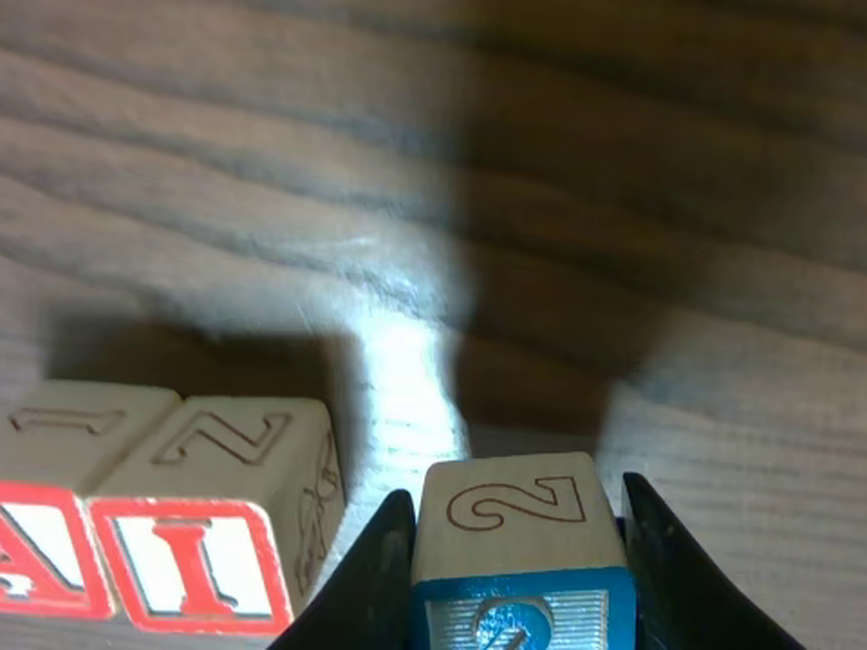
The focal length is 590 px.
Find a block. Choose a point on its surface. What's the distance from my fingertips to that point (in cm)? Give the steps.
Where the fingertips would meet: pixel (498, 537), depth ~ 9.5 cm
Block: pixel (219, 506), depth ~ 8.9 cm
Forward = object depth - fingertip depth = 8.9 - 9.5 = -0.6 cm
Right of the fingertips ~ -4.3 cm
Down from the fingertips ~ -0.7 cm
Straight-line distance = sqrt(forward**2 + right**2 + down**2) = sqrt((-0.6)**2 + (-4.3)**2 + (-0.7)**2) = 4.4 cm
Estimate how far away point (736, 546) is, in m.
0.12
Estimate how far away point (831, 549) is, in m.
0.12
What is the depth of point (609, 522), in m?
0.09
